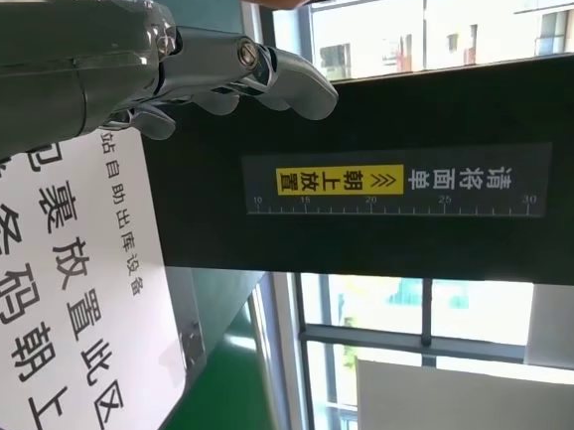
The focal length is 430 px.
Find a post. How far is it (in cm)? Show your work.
Pixel: (397, 185)
Endpoints: (393, 76), (393, 275)
Size in pixels = 275 − 76 = 199 px
Physical size ≈ 14.8 cm
Distance from the camera = focal length × physical size / size in pixels = 430 × 14.8 / 199 = 32.0 cm
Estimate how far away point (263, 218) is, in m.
0.363
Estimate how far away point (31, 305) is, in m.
0.273
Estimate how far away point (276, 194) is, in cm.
35.1
